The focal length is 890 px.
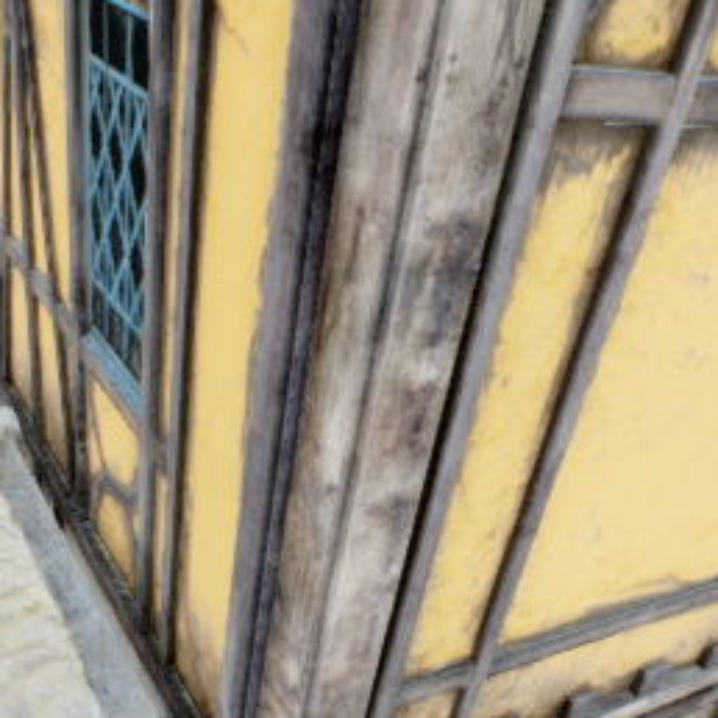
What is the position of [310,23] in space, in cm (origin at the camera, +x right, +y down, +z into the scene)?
(-10, -64, 197)

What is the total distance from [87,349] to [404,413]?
6.27 feet

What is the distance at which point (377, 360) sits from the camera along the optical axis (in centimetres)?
205

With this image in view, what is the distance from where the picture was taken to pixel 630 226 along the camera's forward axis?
225cm

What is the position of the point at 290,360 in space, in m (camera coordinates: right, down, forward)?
(-0.17, 0.02, 2.22)

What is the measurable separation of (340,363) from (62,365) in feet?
7.59

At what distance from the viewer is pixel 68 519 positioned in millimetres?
4264

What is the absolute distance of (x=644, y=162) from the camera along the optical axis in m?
2.19

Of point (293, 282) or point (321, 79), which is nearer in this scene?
point (321, 79)

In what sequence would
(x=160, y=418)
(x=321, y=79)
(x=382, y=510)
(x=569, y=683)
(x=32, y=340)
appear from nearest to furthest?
(x=321, y=79) → (x=382, y=510) → (x=160, y=418) → (x=569, y=683) → (x=32, y=340)

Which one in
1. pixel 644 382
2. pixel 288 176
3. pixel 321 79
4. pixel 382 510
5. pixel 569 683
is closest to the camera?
pixel 321 79

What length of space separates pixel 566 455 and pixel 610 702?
1578 millimetres

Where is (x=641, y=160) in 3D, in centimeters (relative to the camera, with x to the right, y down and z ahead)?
(64, -42, 220)

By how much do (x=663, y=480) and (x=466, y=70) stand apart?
166cm

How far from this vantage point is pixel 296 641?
8.05 ft

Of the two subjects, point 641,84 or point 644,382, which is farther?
point 644,382

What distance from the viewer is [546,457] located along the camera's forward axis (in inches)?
98.6

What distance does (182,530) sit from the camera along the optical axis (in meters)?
3.05

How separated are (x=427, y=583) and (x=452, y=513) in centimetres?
25

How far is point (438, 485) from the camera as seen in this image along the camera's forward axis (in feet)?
7.57

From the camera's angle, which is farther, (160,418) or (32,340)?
(32,340)

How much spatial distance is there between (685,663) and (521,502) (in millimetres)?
1834

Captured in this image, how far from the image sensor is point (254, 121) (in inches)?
90.0
